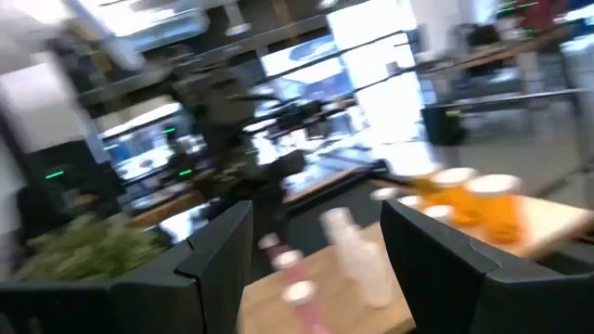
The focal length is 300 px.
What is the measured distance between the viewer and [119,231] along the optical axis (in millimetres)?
516

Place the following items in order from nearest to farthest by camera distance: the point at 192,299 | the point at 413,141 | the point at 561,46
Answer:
the point at 192,299
the point at 561,46
the point at 413,141

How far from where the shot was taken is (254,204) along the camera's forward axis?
1.344 ft

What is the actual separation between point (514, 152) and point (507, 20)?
1.295m

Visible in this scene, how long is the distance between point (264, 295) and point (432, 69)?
3.693 m

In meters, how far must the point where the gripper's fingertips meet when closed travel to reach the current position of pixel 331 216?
0.333

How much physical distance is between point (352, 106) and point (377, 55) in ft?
2.226

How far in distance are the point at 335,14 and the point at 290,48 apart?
669mm

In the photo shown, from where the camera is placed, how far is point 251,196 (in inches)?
16.22

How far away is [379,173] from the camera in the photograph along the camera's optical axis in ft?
2.819

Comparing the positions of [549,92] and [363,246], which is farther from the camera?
[549,92]

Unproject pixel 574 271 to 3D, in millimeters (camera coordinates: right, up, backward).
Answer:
(285, -106, -305)

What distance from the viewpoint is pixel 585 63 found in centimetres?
284.6

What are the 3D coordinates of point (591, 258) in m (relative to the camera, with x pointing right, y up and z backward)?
(0.307, -0.094, -0.310)

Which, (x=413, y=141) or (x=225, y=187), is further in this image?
(x=413, y=141)

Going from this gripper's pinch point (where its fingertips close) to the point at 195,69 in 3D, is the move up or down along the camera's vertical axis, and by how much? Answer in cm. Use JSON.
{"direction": "up", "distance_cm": 15.9}

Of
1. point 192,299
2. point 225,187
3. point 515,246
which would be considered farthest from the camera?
point 225,187

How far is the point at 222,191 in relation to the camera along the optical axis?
1.378 ft

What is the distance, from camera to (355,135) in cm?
370.3

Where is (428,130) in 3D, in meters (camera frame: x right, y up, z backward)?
(1.645, 0.459, -3.694)

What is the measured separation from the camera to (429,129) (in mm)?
3683

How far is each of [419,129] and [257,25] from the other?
2.308 meters

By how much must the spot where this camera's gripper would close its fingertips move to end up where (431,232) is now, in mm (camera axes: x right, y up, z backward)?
(25, 2, 32)

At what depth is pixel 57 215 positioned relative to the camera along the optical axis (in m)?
0.644

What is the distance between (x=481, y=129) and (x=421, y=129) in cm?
73.2

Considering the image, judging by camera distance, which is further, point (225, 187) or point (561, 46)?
point (561, 46)

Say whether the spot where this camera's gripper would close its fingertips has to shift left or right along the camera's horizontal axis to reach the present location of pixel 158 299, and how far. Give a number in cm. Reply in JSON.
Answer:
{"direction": "left", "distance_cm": 3.2}
